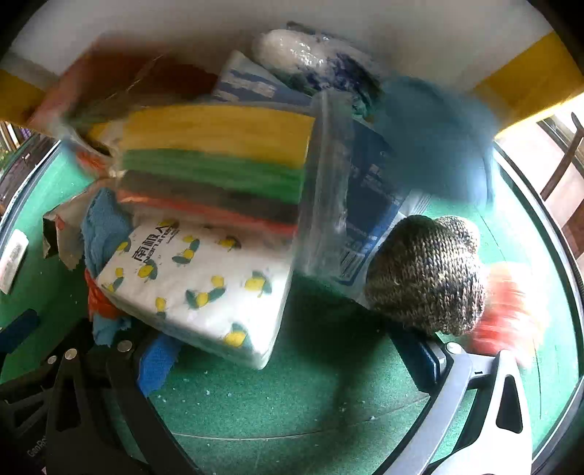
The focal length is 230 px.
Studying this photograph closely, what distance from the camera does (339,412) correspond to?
8.4 cm

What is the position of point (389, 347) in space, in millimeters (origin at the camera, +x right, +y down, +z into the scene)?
(54, 58, 103)

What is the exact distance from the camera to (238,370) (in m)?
0.095

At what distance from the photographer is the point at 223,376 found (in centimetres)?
9.3

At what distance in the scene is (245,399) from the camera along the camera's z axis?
0.087m

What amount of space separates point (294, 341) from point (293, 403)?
0.107 ft

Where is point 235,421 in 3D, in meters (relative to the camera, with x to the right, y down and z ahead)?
(-0.026, 0.087, 0.080)

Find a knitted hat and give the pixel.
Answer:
(427, 274)

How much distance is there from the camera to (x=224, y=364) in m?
0.097

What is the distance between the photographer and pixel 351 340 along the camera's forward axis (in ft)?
0.348

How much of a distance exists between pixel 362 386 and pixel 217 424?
75 millimetres

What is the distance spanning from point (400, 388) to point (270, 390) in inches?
2.68

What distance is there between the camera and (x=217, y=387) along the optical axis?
3.52 inches

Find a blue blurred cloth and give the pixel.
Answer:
(434, 135)

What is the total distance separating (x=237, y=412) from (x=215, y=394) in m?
0.014

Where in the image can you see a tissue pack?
[197, 289]

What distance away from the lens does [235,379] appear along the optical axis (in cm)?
9.3
